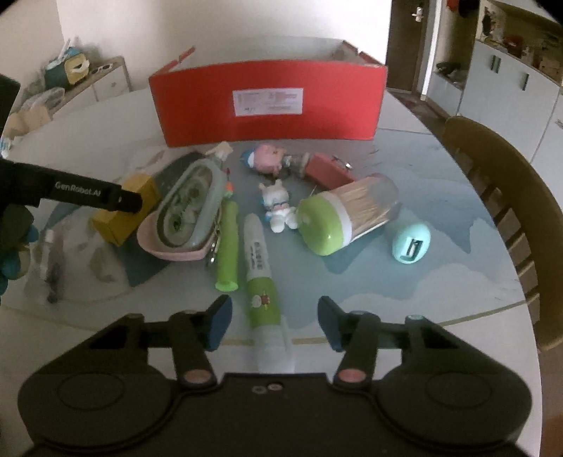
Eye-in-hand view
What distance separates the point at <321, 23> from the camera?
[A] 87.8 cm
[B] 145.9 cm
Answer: A
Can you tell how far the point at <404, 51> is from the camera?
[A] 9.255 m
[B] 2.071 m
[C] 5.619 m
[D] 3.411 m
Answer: B
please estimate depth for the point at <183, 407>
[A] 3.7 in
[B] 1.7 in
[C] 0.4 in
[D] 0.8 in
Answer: B
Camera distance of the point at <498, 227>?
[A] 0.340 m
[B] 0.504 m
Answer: A
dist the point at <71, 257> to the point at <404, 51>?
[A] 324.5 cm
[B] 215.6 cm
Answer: A
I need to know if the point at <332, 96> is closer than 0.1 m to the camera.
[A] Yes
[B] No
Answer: B
